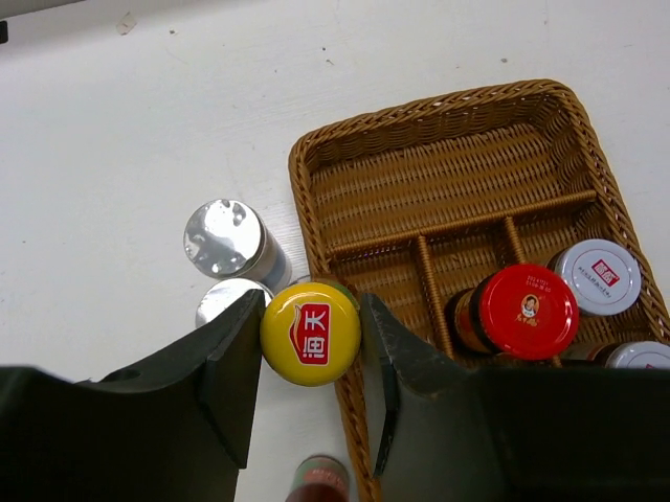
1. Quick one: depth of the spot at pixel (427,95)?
~473 mm
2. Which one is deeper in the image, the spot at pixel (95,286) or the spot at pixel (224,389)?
The spot at pixel (95,286)
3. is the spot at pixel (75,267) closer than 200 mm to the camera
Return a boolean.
False
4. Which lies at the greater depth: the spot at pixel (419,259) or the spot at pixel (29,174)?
The spot at pixel (29,174)
